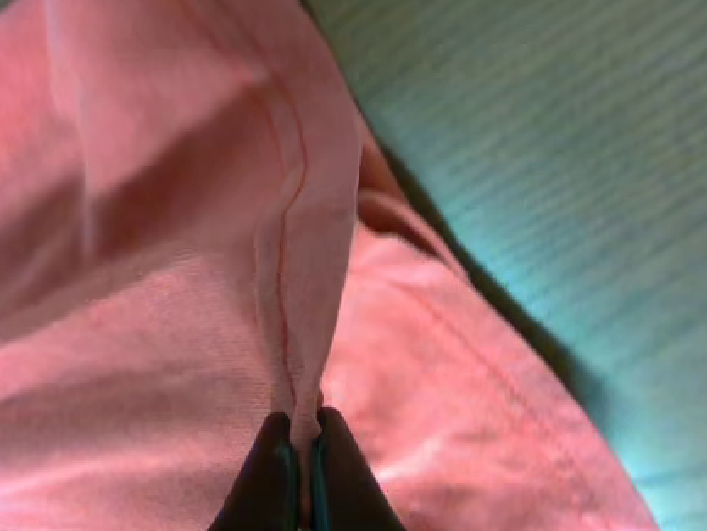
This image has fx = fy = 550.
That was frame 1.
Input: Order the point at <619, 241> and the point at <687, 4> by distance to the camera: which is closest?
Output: point at <687, 4>
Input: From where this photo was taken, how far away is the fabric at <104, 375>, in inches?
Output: 6.3
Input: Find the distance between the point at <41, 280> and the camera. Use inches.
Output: 6.0
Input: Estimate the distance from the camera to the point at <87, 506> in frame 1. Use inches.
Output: 6.7
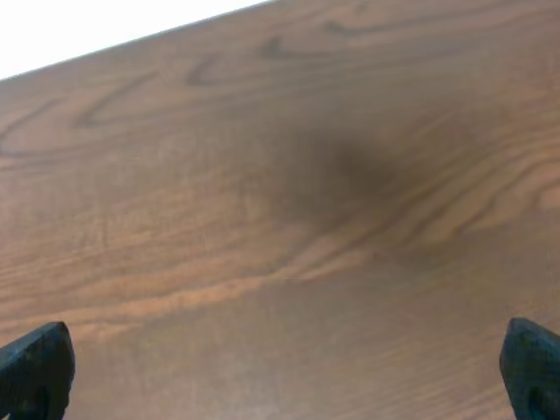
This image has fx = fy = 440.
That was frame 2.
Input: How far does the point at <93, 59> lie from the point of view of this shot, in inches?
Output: 20.9
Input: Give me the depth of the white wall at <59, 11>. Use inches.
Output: 18.6
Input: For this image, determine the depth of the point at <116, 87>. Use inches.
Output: 19.9
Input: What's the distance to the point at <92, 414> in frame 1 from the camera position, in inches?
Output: 6.4
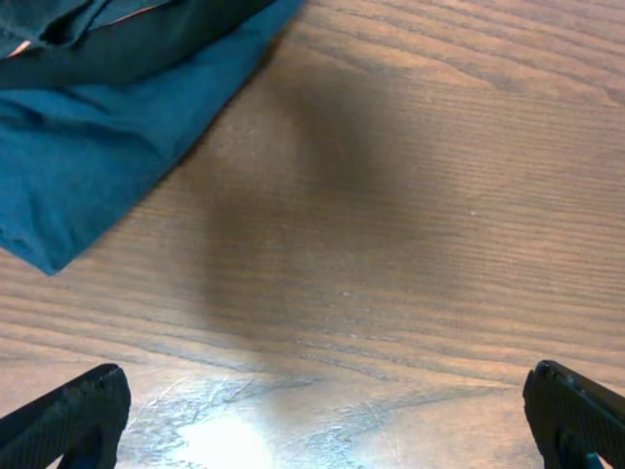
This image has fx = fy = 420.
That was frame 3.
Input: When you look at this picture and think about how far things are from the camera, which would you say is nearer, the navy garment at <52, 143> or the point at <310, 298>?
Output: navy garment at <52, 143>
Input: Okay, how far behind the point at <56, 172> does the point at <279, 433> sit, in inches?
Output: 1.5
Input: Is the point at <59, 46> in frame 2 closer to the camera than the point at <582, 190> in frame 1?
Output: No
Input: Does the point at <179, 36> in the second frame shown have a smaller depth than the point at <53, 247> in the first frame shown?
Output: No
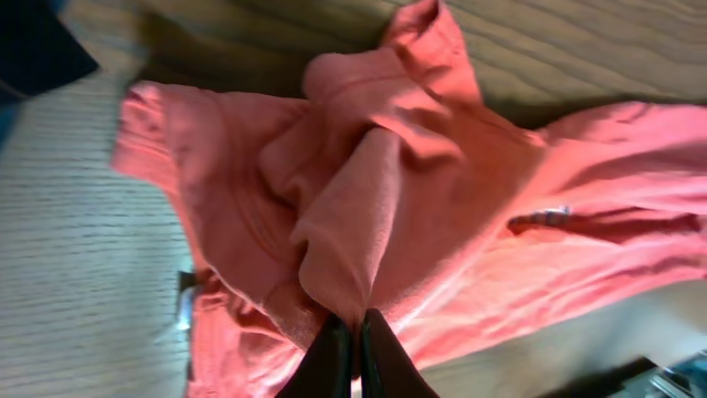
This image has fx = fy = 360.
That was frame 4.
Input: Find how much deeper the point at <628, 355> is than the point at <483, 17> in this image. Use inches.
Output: 13.1
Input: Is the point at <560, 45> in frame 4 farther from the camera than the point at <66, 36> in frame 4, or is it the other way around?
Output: point at <560, 45> in frame 4
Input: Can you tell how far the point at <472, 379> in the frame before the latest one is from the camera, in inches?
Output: 9.0
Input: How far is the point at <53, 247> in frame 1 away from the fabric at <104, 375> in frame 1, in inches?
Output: 1.6
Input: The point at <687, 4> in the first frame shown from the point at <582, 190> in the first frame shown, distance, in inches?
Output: 1.9
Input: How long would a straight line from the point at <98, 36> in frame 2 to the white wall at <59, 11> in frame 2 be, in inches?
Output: 2.0
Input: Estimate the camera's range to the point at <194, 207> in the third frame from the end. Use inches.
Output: 16.8
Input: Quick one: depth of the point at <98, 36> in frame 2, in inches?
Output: 20.2
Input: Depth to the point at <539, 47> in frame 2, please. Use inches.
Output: 17.8
